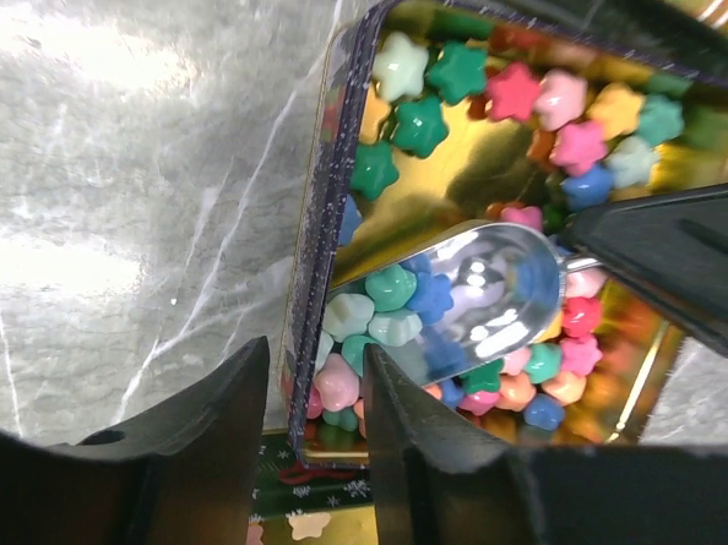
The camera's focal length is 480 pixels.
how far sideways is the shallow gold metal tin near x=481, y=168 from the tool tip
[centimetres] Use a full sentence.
To line the gripper up with the shallow gold metal tin near x=481, y=168, it needs to move 7.1 centimetres right.
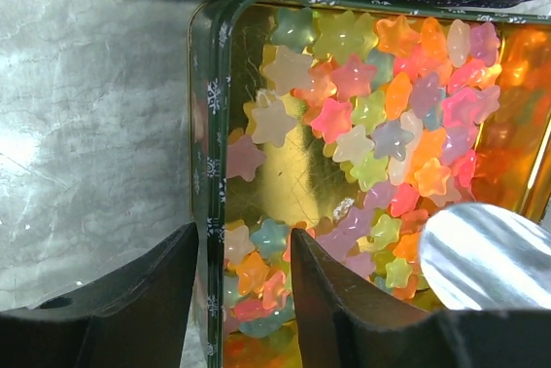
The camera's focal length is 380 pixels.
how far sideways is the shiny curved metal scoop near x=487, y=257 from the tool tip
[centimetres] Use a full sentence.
To line the gripper up with the shiny curved metal scoop near x=487, y=257, it needs to move 11.2 centimetres right.
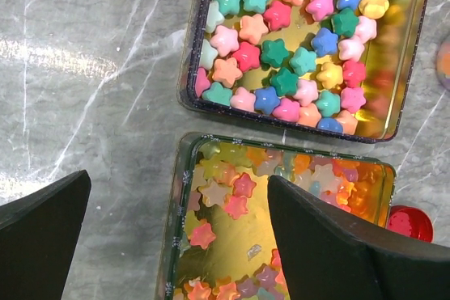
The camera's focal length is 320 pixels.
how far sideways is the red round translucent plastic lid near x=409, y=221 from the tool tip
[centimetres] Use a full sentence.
To line the gripper up with the red round translucent plastic lid near x=409, y=221, it needs to move 23.1 centimetres right.
